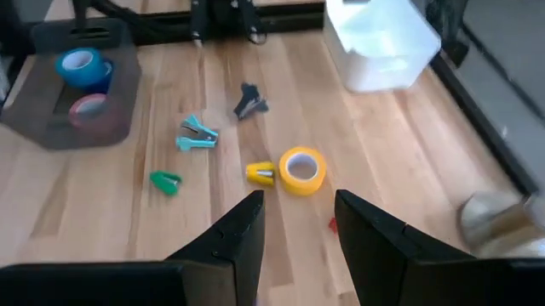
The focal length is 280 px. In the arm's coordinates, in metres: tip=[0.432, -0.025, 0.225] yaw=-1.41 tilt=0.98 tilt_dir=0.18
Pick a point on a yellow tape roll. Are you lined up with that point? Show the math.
Yellow tape roll: at (305, 156)
Where the gripper would land if lowered straight down: (294, 292)
Error right in the image ~ 0.020 m
Error up in the image ~ 0.160 m
Image right, in the arm's axes = (cos(yaw), sin(yaw)) = (cos(-1.41), sin(-1.41)) = (0.160, -0.987)
Image up, in the arm's axes = (-sin(yaw), cos(yaw)) = (0.987, 0.160)
Move = error right * image right + error up * image up = 0.020 * (0.160, -0.987) + 0.160 * (0.987, 0.160) = (0.161, 0.006) m
Target = tip + move = (0.432, -0.025) + (0.161, 0.006) = (0.593, -0.019) m
Length of the move = sqrt(0.161**2 + 0.006**2) = 0.161 m
Lined up (within 0.02 m)? 0.161 >= 0.02, so no
